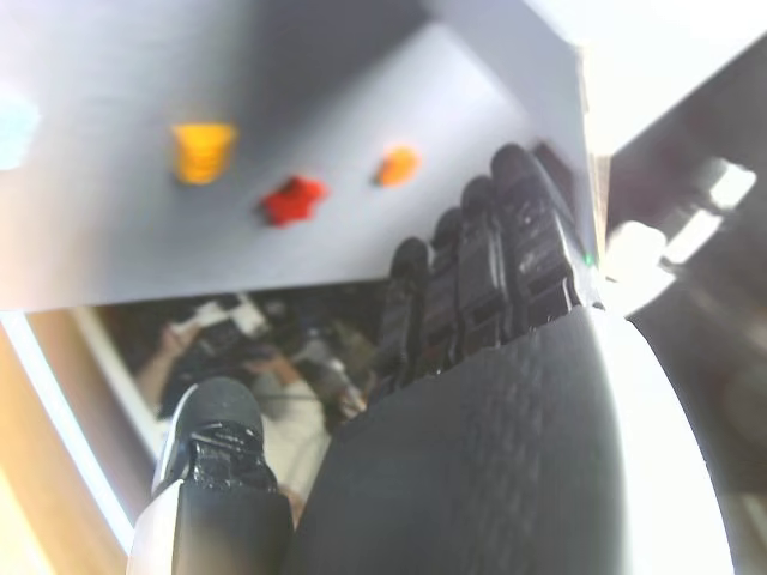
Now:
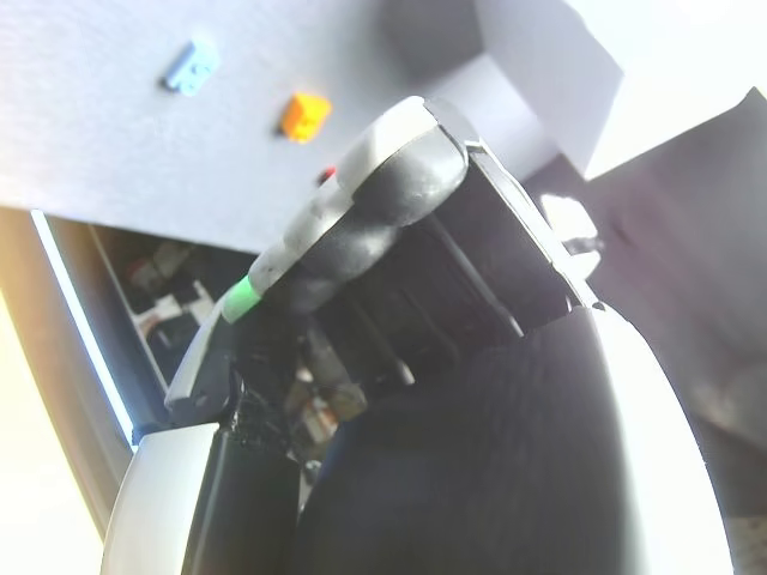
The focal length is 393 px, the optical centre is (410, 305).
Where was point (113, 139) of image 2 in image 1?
out of view
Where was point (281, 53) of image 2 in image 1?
[126, 86]
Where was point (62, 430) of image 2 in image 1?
[34, 514]
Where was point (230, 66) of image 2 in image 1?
[60, 119]
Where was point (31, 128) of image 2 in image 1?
out of view
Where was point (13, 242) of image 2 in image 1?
out of view
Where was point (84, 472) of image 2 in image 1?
[62, 556]
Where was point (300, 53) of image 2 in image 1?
[155, 80]
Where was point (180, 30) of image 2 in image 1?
out of view
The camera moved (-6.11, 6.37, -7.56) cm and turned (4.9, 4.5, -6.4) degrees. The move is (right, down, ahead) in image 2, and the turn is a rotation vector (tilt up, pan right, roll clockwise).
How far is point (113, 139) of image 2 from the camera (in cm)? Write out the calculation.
Same point in image 1: out of view, so can't triangulate
Depth by eye ~ 26.8 cm
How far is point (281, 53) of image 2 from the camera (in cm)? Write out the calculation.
Same point in image 1: (126, 86)
Lens distortion: small
Without the rotation = (126, 86) rotated by (-4.9, -4.5, 6.4) degrees = (117, 85)
Disparity in x = 117 - 281 = -164 px
Pixels from centre = 117 - 410 = -293 px
Depth = (focal length * move right - pixels from centre * move ahead) / disparity = (393 * (-6.11) - (-293) * (-7.56)) / (-164) = (-2401.23 - 2215.08) / (-164) = -4616.31 / (-164) = 28.1 cm
